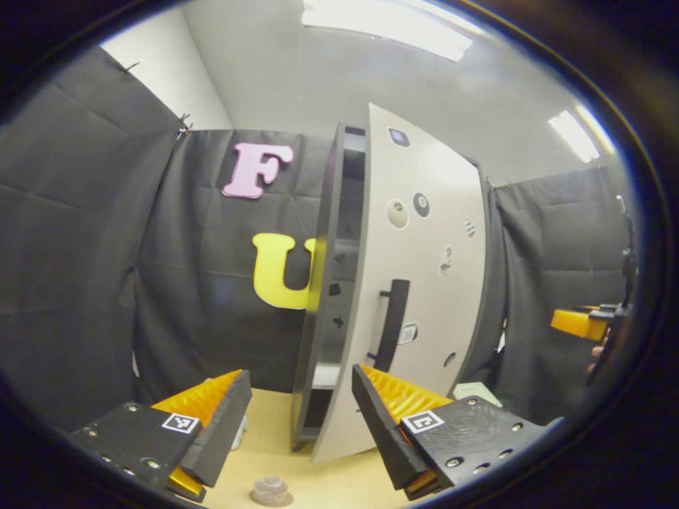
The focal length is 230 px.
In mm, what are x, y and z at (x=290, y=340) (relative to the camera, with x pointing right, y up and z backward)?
(-185, -389, -823)

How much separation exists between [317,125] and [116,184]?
2.61m

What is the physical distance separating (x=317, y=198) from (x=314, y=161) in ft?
0.80

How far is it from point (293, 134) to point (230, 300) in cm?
100.6

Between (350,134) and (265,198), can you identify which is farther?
(265,198)

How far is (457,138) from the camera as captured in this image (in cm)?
220.3

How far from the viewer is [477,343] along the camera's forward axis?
3.041 feet

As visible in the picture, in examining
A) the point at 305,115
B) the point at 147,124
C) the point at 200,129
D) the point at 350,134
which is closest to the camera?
the point at 350,134

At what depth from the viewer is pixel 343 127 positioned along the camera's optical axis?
0.49 metres

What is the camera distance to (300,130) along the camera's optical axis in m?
2.62

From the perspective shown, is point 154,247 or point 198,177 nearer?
point 154,247

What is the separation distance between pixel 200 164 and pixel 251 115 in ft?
7.26

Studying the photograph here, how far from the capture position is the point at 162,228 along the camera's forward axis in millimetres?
753

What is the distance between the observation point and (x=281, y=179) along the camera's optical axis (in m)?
0.98

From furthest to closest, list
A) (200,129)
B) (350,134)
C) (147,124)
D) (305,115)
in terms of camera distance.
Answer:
(305,115)
(200,129)
(147,124)
(350,134)

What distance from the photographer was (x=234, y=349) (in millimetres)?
768

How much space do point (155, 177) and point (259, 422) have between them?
1.26 metres

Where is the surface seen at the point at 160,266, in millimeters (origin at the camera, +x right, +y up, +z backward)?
(-735, -53, -721)

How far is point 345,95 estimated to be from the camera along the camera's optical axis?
1.95 metres

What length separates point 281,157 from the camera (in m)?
1.00

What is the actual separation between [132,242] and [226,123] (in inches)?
104.04

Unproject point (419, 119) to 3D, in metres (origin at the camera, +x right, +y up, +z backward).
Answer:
(1.031, 1.782, -2.116)

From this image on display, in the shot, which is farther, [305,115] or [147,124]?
[305,115]
